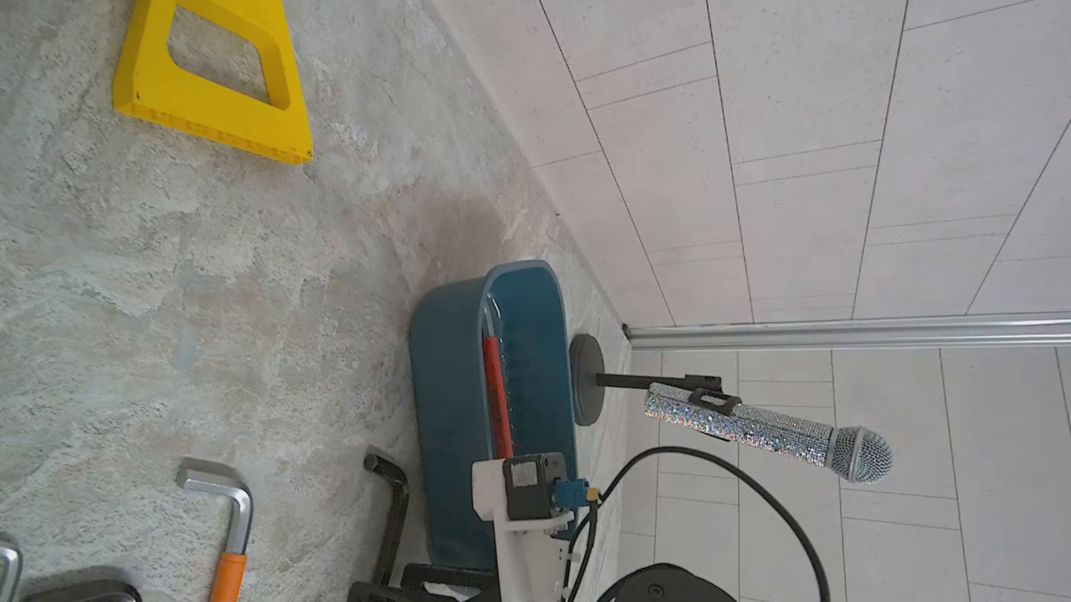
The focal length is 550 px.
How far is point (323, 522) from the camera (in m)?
0.313
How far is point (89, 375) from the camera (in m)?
0.210
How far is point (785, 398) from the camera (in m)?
0.846
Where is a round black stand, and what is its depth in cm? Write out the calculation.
Position in the image: (588, 367)
Opposite edges: (584, 332), (590, 424)
Apparent size = √((590 - 584)² + (424 - 332)²) = 92 px
Actual size ≈ 11.0 cm
Depth = focal length × actual size / apparent size = 550 × 11.0 / 92 = 65.8 cm
